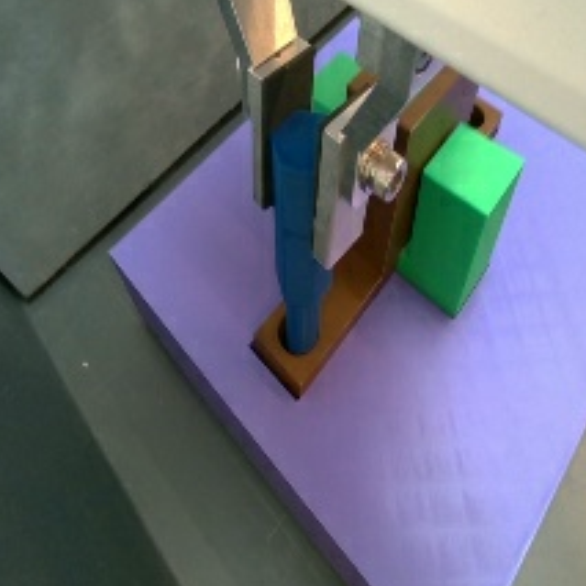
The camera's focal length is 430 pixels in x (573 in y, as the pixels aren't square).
In this image, which is closer: the point at (532, 45) or the point at (548, 301)?
the point at (532, 45)

Depth of the point at (177, 471) from the viewer?
24.4 cm

distance from camera to the point at (568, 529)?
21.7 cm

Distance of the point at (504, 416) from the lens?
19.0 cm

Distance of the point at (334, 185) from the lens?
12.0 cm

How far apart, point to point, are the point at (334, 185) and the point at (504, 416)?
12.4 cm

I need to know: is the point at (339, 191) over 9 cm from the camera? Answer yes or no.
yes

